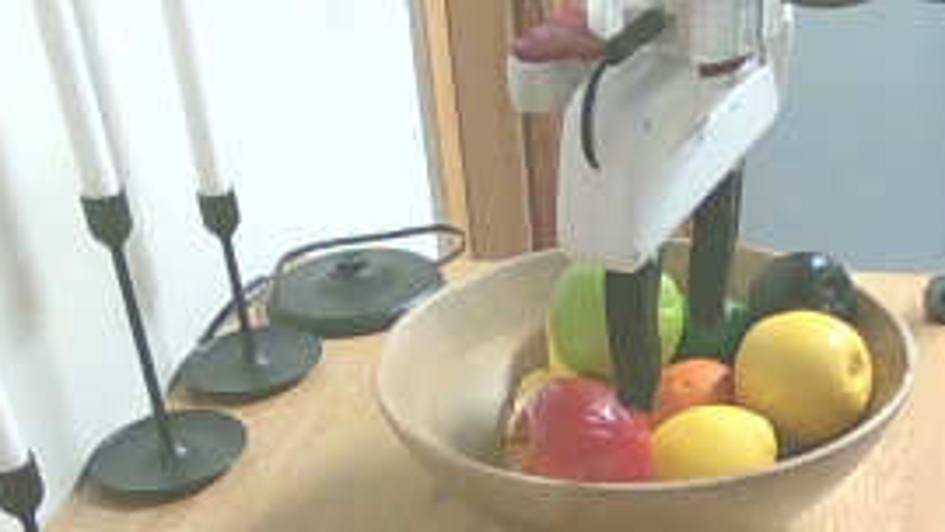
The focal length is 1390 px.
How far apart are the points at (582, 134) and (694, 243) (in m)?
0.182
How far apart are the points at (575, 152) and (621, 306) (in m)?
0.099
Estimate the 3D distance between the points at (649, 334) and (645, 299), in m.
0.021
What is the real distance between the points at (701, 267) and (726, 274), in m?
0.013
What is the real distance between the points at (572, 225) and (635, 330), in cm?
8.6
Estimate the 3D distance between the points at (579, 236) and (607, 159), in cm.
3.7
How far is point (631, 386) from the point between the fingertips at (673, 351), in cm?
4.8
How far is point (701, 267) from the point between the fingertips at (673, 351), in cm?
5.0
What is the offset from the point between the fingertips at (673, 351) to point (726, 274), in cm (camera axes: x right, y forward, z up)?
2.9, 1.4, 4.1
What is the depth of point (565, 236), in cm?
58.5
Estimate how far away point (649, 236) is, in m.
0.592
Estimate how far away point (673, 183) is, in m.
0.605
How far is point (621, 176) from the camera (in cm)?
56.2
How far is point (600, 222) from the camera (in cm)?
57.4
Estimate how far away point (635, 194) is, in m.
0.567
